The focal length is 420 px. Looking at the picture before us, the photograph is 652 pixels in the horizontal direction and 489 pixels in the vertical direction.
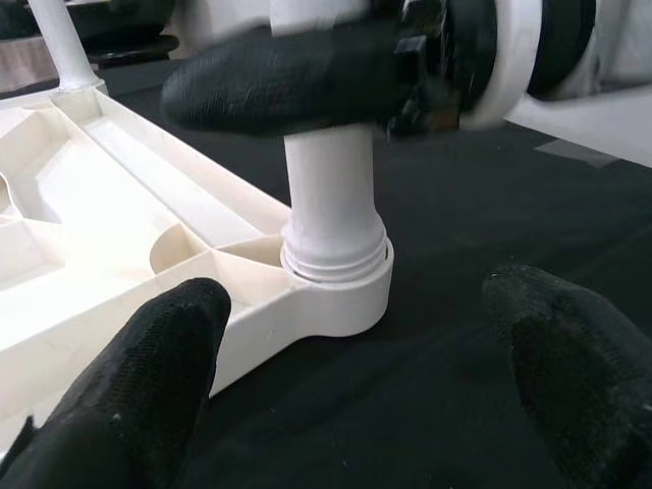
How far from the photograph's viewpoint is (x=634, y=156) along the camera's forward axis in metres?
0.390

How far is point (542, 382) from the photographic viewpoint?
0.256ft

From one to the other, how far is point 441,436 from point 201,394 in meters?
0.141

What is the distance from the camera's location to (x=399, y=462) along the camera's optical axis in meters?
0.177

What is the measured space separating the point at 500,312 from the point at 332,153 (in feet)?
0.344

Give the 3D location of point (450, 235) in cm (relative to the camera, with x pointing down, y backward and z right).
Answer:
(-0.5, -30.5, 8.9)

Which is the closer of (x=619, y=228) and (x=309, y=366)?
(x=309, y=366)

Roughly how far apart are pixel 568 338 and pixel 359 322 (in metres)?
0.159

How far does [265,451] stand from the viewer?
18.3 centimetres

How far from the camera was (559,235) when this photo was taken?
11.74 inches

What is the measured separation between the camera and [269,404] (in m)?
0.201

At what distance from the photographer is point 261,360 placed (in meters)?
0.218

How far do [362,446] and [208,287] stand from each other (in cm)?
12.8

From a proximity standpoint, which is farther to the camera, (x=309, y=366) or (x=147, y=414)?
(x=309, y=366)

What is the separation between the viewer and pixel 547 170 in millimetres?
379

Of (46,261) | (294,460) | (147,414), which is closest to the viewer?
(147,414)

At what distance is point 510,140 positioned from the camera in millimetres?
434

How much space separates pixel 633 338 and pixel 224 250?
0.194 m

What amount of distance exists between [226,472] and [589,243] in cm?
26.8

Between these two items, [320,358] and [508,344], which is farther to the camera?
[320,358]

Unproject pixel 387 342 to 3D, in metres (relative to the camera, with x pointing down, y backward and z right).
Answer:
(0.054, -0.227, 0.032)

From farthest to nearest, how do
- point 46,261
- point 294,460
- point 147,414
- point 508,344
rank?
point 46,261, point 294,460, point 508,344, point 147,414

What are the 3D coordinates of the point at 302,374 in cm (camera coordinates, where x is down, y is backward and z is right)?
(6.7, -21.3, -1.3)
